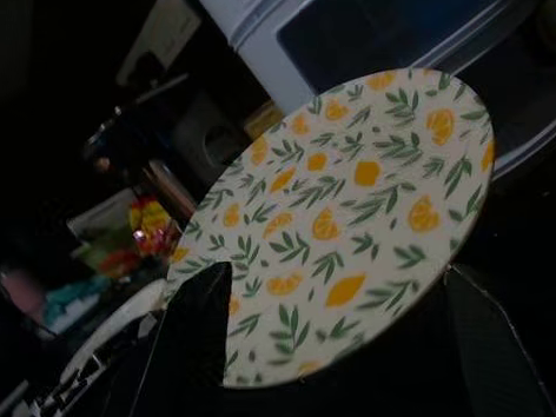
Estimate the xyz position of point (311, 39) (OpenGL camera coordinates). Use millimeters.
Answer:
(27, 136, -382)

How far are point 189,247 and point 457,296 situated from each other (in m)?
0.251

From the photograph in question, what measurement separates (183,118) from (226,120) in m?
0.067

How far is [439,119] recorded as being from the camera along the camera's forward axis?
0.788ft

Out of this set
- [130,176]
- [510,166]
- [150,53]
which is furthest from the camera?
[150,53]

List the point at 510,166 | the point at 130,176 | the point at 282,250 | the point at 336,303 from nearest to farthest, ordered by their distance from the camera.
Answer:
the point at 336,303
the point at 282,250
the point at 510,166
the point at 130,176

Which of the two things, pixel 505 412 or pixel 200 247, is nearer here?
pixel 505 412

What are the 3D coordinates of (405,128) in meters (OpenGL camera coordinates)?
(0.071, 0.044, -0.261)

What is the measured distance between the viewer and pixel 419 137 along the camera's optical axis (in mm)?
248

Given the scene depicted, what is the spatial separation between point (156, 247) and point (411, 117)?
83.2 cm

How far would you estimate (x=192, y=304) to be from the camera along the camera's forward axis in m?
0.091

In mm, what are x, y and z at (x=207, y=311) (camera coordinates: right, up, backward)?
(-13, -20, -93)

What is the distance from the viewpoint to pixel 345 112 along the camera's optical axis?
31.2 centimetres

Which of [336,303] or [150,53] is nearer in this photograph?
[336,303]

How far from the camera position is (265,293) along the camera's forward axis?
249 millimetres

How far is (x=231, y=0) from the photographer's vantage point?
15.11 inches

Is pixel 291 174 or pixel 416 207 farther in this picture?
pixel 291 174

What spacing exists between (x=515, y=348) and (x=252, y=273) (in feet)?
0.640

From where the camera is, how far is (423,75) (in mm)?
265

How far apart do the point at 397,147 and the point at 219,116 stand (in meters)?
0.474

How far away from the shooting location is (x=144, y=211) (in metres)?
1.046

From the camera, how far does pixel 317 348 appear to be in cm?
19.3

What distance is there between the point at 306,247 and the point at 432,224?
0.259 ft
